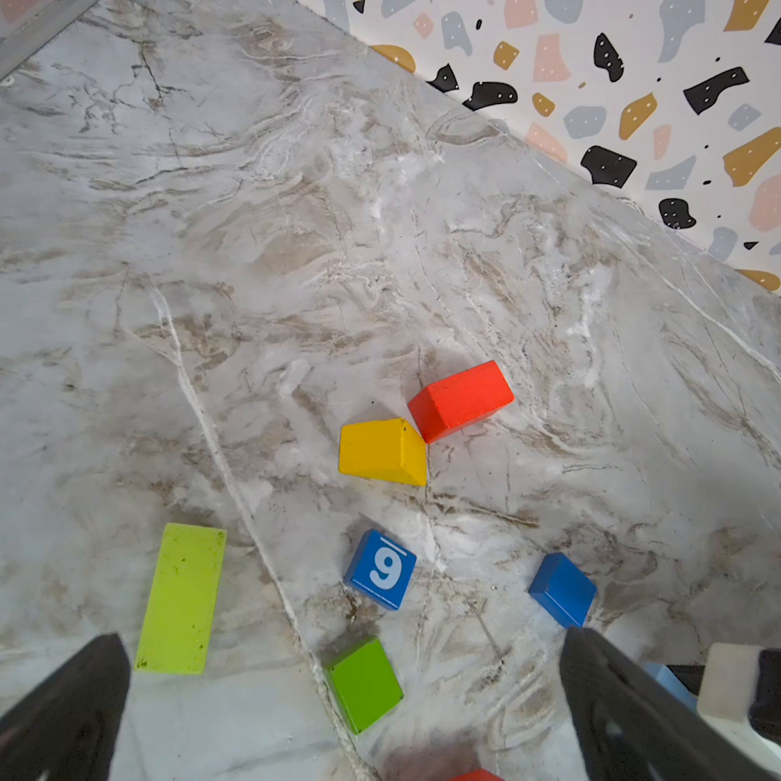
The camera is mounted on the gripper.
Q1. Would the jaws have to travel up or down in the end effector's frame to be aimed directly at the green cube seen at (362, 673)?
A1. You'd move down.

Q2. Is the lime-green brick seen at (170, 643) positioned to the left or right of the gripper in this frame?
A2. Left, that's it.

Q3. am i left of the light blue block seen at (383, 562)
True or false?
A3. true

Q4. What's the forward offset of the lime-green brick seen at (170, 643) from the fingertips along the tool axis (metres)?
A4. About 0.074 metres, forward only.

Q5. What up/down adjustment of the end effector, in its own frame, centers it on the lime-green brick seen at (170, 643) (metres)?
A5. It's 0.090 metres down in the gripper's frame.

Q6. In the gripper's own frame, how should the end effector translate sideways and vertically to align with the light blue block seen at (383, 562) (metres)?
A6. Move 0.022 metres right and 0.090 metres down.

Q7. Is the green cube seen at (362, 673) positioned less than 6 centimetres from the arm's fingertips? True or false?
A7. false

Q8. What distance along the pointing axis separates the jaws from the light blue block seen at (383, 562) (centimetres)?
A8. 11.9 centimetres along the approach axis.

